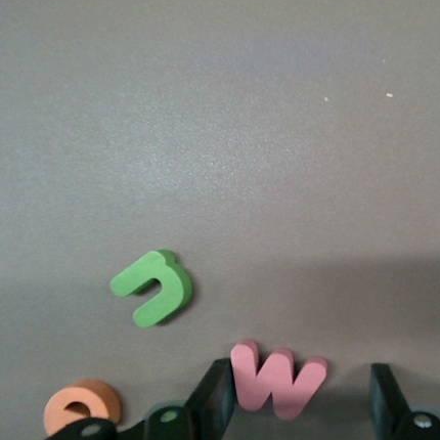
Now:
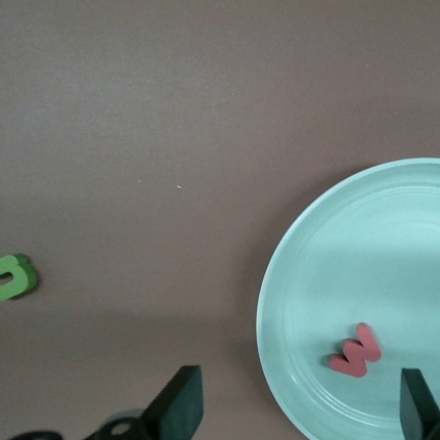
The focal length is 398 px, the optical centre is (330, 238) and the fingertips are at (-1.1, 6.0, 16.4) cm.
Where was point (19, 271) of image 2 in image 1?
[169, 273]
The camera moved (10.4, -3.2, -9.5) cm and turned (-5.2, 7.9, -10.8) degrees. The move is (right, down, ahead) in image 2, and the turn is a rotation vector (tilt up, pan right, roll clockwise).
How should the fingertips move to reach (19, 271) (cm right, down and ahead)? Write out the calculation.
Match in image 1: (169, 273)
Lens distortion: small
Corrected for the turn = (169, 273) rotated by (5.2, -7.9, 10.8) degrees = (101, 200)
Parallax in x = 101 - 19 = 82 px
Pixels from centre = 101 - 330 = -229 px
Depth = (focal length · move right - pixels from centre · move ahead) / parallax = (398 · 10.4 - (-229) · (-9.5)) / 82 = (4139.2 - 2175.5) / 82 = 1963.7 / 82 = 23.9 cm
Right of the camera ≈ -18.9 cm
Down from the camera ≈ 2.0 cm
From the fingertips = (right, down, depth) - fingertips = (-18.9, 2.0, 23.9) - (-1.1, 6.0, 16.4) = (-17.8, -4.0, 7.5) cm
Would the fingertips close on that exact spot? no
